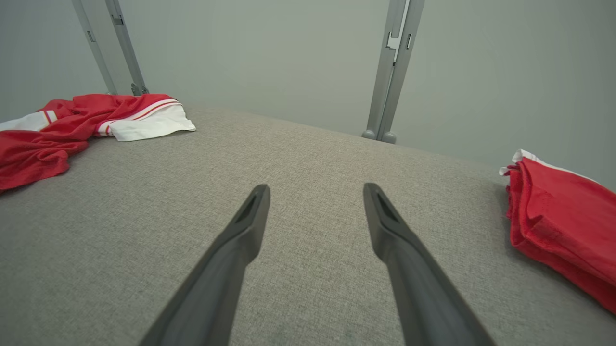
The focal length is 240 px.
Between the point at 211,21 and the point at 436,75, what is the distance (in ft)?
2.123

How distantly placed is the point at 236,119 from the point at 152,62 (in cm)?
70.9

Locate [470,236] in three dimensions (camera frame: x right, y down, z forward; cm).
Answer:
(15.3, 6.0, 21.9)

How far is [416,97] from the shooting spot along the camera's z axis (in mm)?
604

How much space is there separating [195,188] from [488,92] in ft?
2.093

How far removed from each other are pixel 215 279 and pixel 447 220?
238mm

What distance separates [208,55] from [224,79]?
0.283 ft

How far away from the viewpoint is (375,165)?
0.316 m

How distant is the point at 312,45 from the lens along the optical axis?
626 millimetres

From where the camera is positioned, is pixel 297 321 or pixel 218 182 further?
pixel 218 182

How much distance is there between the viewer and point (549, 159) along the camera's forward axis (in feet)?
1.808

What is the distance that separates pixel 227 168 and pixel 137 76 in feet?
3.078

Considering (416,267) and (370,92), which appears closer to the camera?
(416,267)

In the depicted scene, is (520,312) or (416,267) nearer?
(416,267)

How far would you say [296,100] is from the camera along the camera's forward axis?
73.0 cm

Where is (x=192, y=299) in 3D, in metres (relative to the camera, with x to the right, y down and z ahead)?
(-0.028, 0.031, 0.058)

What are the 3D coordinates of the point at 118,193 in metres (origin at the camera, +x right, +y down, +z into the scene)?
(-0.206, 0.024, 0.257)

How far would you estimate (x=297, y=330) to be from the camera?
15.8cm

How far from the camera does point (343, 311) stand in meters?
0.167

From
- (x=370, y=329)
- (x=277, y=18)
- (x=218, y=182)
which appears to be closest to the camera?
(x=370, y=329)

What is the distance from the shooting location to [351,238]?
215 millimetres

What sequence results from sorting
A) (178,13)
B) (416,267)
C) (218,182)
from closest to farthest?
(416,267) < (218,182) < (178,13)

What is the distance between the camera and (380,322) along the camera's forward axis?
0.530 ft
